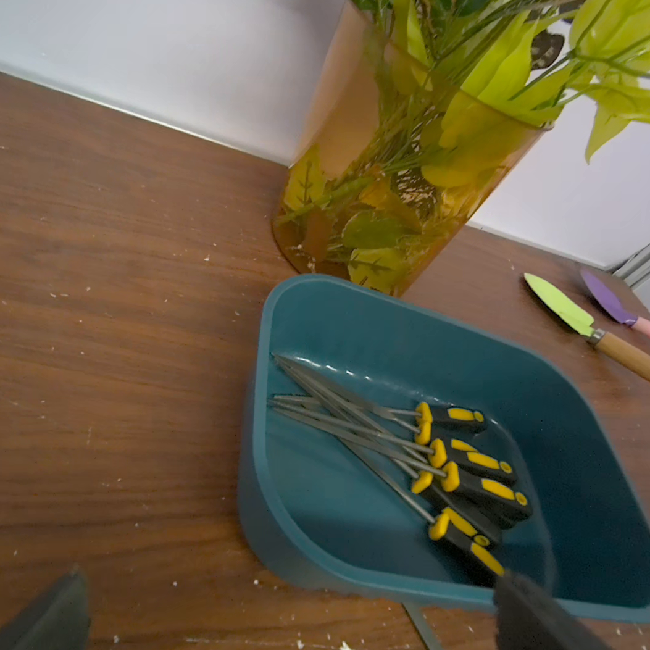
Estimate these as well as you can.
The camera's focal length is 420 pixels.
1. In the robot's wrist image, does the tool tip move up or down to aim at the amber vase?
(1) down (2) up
2
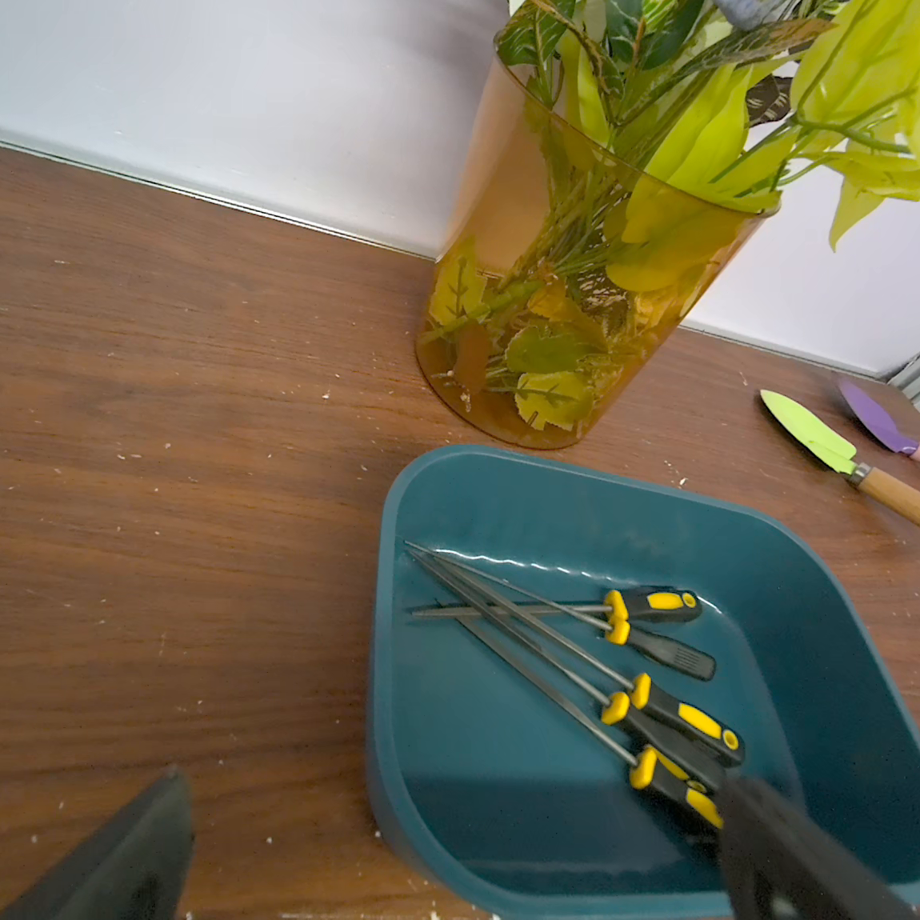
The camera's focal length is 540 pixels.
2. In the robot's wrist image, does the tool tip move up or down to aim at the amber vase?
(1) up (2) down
1
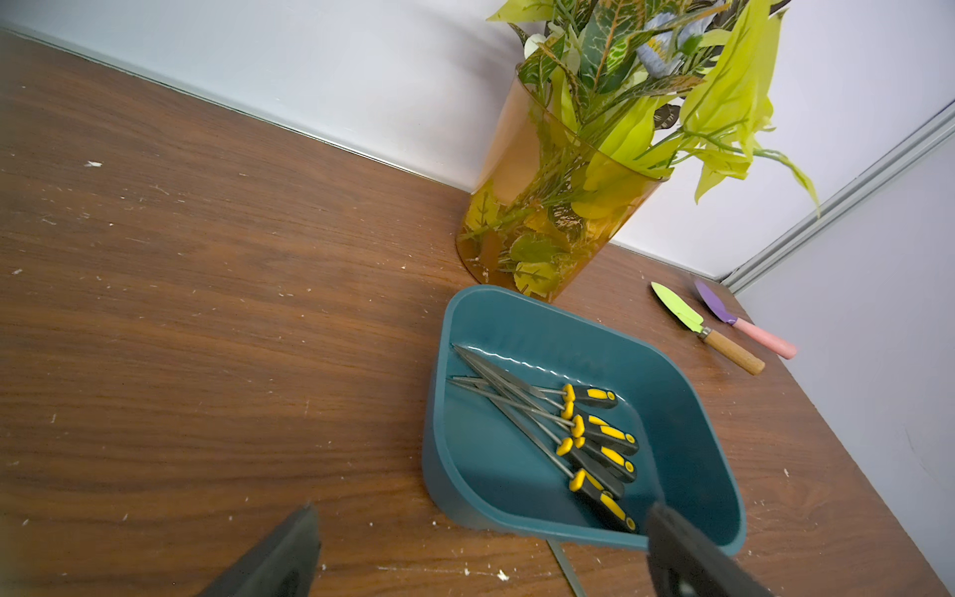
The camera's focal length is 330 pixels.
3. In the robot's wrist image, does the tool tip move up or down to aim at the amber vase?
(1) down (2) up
2
